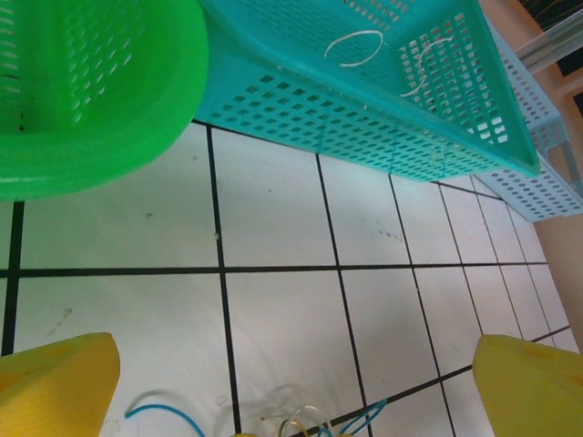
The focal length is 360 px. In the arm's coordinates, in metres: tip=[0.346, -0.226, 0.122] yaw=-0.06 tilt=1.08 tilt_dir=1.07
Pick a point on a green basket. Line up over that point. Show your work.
Green basket: pixel (92, 82)
Where the gripper would land: (147, 372)
Offset right in the image: about -0.060 m
Offset up in the image: about 0.116 m
Image right, in the arm's axes = (cos(yaw), sin(yaw)) = (cos(-0.06), sin(-0.06)) = (0.998, -0.060)
Image up, in the arm's axes = (-sin(yaw), cos(yaw)) = (0.060, 0.998)
Move = offset right * image right + offset up * image up = -0.060 * (0.998, -0.060) + 0.116 * (0.060, 0.998) = (-0.053, 0.119) m
Goal = tip + move = (0.346, -0.226) + (-0.053, 0.119) = (0.293, -0.107) m
Length of the move = sqrt((-0.053)^2 + 0.119^2) = 0.130 m
Lined up already (within 0.02 m)? 0.130 >= 0.02, so no
